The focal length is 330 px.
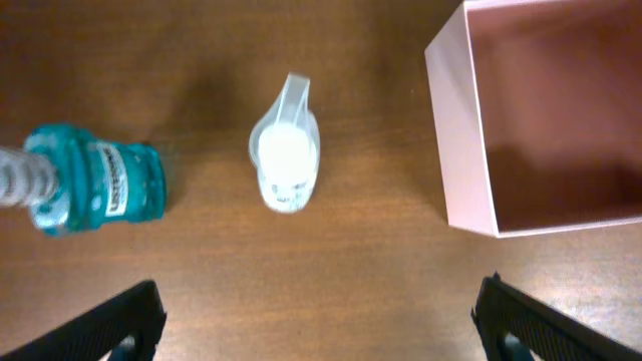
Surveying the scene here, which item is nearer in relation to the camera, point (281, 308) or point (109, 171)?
point (109, 171)

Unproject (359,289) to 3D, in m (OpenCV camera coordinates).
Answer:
(0.039, 0.113, 0.341)

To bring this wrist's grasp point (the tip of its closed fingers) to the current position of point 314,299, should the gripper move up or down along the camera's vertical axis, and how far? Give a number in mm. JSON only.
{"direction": "down", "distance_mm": 89}

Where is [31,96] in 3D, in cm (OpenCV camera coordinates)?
(-31.2, -9.1, 34.6)

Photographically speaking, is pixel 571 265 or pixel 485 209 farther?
pixel 571 265

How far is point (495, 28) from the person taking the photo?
0.32 m

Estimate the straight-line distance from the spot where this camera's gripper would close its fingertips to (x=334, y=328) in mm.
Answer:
272

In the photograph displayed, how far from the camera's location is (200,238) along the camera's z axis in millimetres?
342

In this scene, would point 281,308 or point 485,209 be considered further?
point 281,308

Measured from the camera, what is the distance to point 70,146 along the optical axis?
216 millimetres

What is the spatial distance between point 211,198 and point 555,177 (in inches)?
14.48

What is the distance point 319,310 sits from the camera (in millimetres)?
340

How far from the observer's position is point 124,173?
0.877 ft

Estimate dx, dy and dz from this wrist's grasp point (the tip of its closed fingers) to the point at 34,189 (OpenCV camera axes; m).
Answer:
(-0.167, -0.029, 0.093)

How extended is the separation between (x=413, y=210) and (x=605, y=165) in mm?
213

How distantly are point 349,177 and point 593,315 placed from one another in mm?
298

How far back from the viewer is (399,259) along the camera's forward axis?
34.3 centimetres

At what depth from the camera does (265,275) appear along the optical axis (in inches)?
13.42

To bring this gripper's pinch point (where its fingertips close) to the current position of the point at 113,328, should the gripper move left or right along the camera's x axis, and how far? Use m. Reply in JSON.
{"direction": "left", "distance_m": 0.047}

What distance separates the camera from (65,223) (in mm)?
212

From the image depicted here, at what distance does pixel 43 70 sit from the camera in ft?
1.14

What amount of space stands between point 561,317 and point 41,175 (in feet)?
0.83

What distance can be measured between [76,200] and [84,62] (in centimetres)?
21.7

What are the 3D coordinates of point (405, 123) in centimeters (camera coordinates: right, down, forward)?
(9.0, -6.2, 34.9)

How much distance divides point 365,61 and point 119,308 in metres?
0.33
